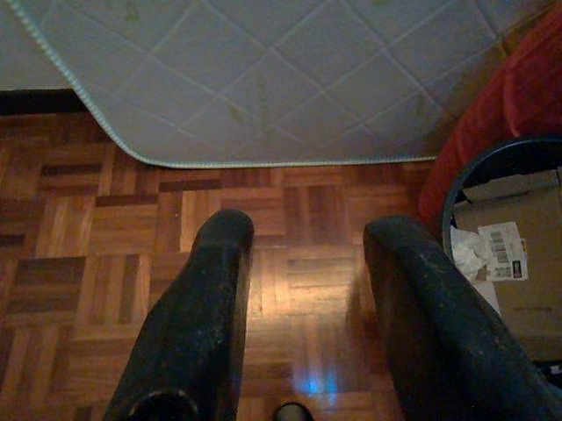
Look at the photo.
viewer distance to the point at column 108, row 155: 0.736 metres
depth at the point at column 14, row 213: 0.694 metres
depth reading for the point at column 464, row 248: 0.509 metres
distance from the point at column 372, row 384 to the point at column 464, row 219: 0.303 metres
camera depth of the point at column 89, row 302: 0.630 metres
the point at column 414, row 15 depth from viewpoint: 0.424 metres
